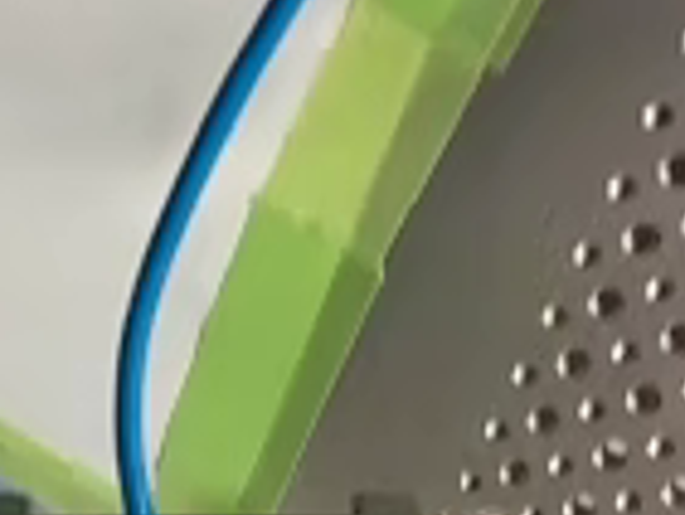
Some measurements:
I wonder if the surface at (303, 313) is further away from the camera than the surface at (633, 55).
Yes.
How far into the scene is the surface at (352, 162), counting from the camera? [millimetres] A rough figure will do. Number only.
407
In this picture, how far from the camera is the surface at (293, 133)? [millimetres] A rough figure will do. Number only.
409
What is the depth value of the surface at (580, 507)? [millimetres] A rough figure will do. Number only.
421
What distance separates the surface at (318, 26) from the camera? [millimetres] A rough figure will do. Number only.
396
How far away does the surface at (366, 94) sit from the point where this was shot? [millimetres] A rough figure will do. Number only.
398
